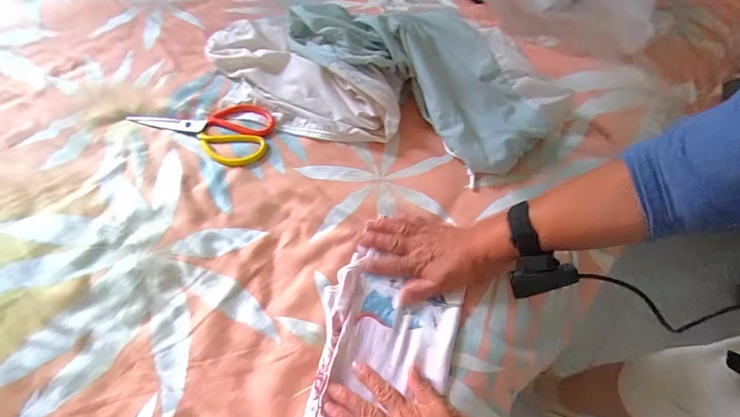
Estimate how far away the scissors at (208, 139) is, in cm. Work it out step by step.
Edge pixels: (127, 120), (260, 106)
Actual size parallel to the image plane ≈ 20.2 cm
Size in pixels = √((260 − 127)² + (120 − 106)²) = 134 px
Focal length ≈ 390 px
Depth = focal length × actual size / size in pixels = 390 × 20.2 / 134 = 58.8 cm
